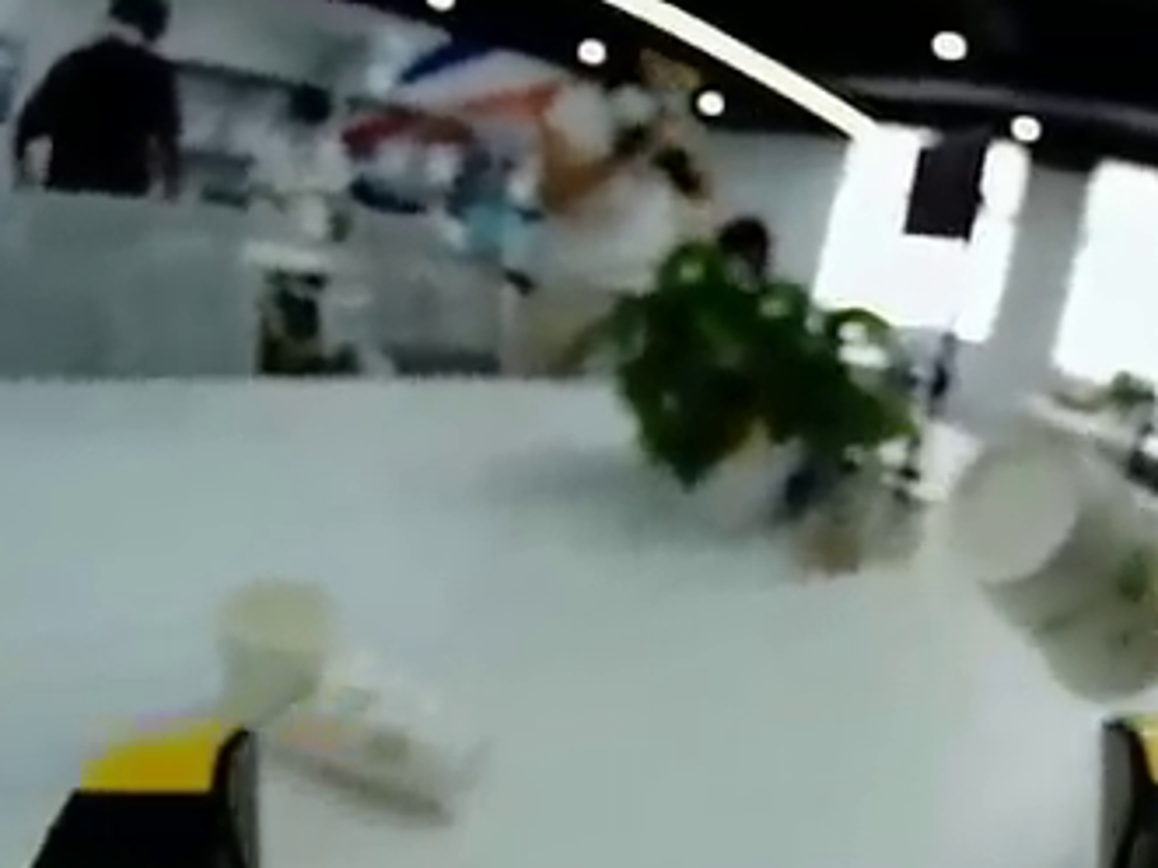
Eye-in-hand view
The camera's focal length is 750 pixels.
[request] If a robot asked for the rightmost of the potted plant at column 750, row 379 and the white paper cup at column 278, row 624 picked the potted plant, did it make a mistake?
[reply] no
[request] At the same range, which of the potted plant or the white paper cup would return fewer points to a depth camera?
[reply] the white paper cup
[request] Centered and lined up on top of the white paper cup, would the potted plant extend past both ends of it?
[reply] yes
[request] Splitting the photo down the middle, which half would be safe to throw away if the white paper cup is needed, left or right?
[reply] right
